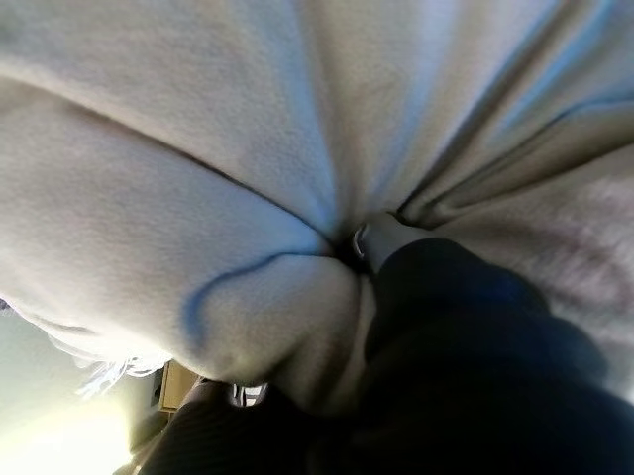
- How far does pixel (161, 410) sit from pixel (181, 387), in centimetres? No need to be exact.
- Pixel (161, 410) lies at a distance from pixel (181, 387) of about 13 cm.
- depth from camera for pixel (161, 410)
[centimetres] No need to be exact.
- From where the picture was taken, pixel (161, 410) is about 133 cm away.
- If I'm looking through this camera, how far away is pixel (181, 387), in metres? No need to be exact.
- Pixel (181, 387) appears at a camera distance of 1.33 m.
